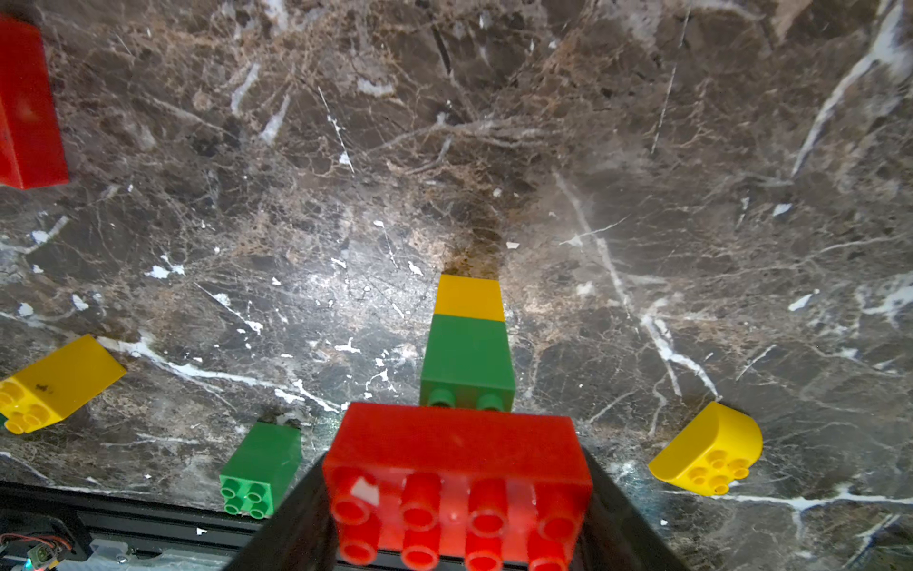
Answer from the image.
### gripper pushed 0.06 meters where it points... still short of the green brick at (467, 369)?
no

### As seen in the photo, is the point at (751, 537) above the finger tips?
no

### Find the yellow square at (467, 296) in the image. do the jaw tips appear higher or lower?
lower

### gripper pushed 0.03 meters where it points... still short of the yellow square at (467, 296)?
yes

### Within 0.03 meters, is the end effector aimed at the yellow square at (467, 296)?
yes

